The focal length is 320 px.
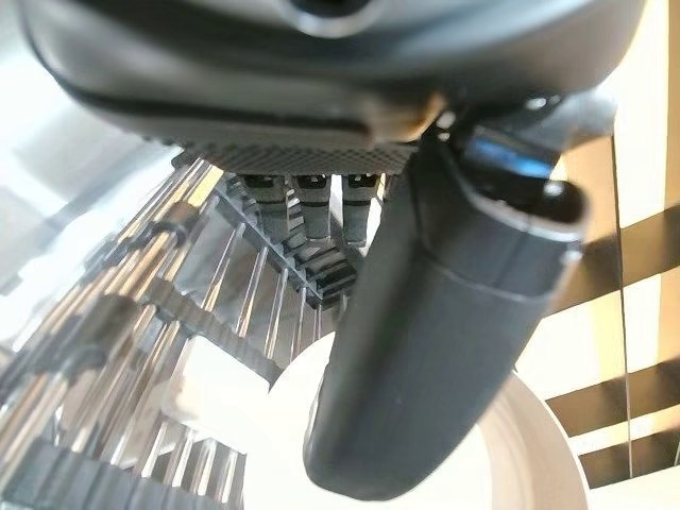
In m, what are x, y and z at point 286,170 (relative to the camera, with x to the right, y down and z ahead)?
(-0.017, -0.025, 0.083)

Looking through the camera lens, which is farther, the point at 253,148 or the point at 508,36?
the point at 253,148

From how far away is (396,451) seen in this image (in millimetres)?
67

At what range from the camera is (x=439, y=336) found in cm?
5.3

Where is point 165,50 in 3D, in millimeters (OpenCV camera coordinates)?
(-24, -28, 41)

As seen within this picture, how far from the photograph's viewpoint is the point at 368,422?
65 millimetres

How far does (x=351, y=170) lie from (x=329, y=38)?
0.141ft

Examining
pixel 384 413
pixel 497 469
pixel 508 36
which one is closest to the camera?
pixel 508 36

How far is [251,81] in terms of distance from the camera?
45 millimetres

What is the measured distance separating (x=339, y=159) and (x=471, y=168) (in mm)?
35

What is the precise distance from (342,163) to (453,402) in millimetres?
58

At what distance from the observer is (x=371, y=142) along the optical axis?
0.07 m

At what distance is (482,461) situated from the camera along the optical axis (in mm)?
222

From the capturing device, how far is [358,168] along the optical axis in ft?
0.27

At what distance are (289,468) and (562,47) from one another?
24.6cm

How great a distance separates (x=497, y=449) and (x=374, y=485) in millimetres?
194

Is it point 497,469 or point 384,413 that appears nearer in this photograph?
point 384,413

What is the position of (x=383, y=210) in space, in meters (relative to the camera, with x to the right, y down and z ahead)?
(0.006, -0.012, 0.064)

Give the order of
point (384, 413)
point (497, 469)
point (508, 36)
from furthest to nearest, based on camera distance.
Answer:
1. point (497, 469)
2. point (384, 413)
3. point (508, 36)

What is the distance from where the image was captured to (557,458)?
19.8 cm

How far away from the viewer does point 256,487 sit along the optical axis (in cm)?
19.7

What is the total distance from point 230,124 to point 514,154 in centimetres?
4.8
